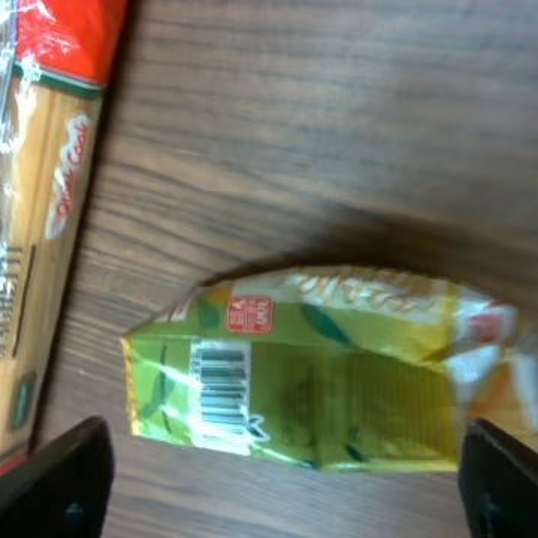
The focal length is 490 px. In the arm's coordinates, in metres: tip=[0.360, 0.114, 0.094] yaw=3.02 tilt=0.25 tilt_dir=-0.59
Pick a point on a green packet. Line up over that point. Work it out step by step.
Green packet: at (326, 368)
Going straight down, the gripper lands at: (330, 313)
Error right in the image ~ 0.001 m
Error up in the image ~ -0.015 m
Image right, in the arm's axes = (cos(yaw), sin(yaw)) = (cos(3.02), sin(3.02)) = (-0.993, 0.121)
Image up, in the arm's axes = (-sin(yaw), cos(yaw)) = (-0.121, -0.993)
Move = error right * image right + error up * image up = 0.001 * (-0.993, 0.121) + (-0.015) * (-0.121, -0.993) = (0.001, 0.015) m
Goal = tip + move = (0.360, 0.114) + (0.001, 0.015) = (0.361, 0.129) m
Distance to move = sqrt(0.001**2 + 0.015**2) = 0.015 m
Lined up already (within 0.02 m)? 0.015 < 0.02, so yes
